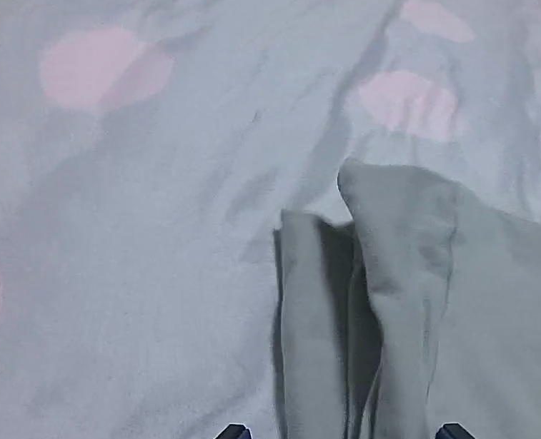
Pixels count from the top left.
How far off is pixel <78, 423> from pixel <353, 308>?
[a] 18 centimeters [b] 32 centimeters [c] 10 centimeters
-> [c]
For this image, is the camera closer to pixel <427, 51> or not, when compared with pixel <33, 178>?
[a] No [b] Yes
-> [a]
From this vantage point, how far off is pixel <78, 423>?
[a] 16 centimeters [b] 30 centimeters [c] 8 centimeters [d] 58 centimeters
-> [a]
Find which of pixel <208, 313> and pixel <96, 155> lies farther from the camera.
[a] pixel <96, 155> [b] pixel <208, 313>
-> [a]
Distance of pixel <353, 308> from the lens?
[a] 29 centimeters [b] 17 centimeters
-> [b]
